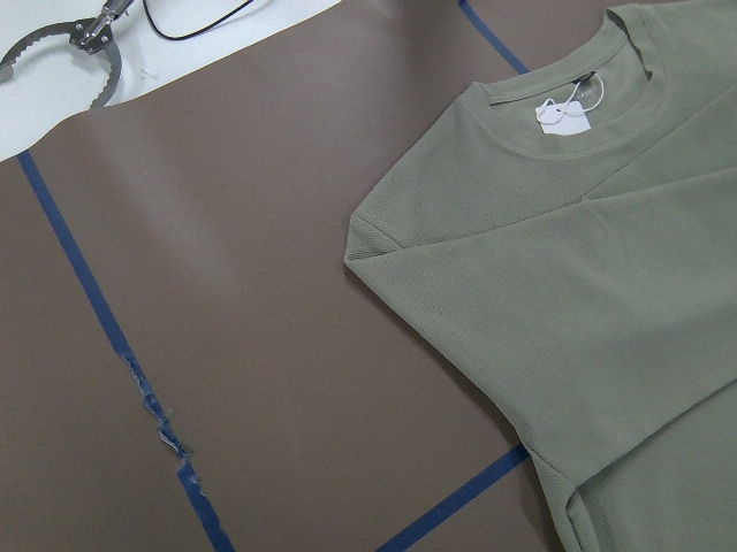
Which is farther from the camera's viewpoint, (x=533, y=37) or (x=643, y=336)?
(x=533, y=37)

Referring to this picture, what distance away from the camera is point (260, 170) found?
1.408 ft

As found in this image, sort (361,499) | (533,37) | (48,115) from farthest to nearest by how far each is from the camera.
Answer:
(48,115) > (533,37) > (361,499)

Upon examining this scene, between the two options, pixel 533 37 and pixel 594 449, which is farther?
pixel 533 37

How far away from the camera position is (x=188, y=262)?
15.62 inches

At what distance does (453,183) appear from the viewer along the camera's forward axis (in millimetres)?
428

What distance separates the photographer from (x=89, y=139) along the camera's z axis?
0.434 m

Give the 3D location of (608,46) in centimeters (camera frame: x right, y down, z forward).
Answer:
(21.9, -21.3, 48.8)

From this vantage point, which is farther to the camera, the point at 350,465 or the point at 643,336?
the point at 643,336

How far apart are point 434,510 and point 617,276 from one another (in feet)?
0.702

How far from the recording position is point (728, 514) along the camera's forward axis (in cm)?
33.7

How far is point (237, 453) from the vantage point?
1.141 feet

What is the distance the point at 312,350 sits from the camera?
0.375 metres

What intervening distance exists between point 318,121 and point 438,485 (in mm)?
298

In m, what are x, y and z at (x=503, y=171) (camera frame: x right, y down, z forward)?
(0.109, -0.087, 0.433)

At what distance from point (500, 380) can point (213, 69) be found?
1.157ft

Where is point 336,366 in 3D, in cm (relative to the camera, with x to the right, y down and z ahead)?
(-2.2, 6.0, 37.1)

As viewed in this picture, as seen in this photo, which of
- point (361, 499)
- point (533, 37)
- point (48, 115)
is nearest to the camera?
point (361, 499)

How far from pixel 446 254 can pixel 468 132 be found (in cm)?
11.5

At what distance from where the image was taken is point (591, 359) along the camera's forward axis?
371 millimetres

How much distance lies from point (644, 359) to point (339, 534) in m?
0.237

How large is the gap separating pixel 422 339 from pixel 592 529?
159mm

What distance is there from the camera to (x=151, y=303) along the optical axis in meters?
0.384
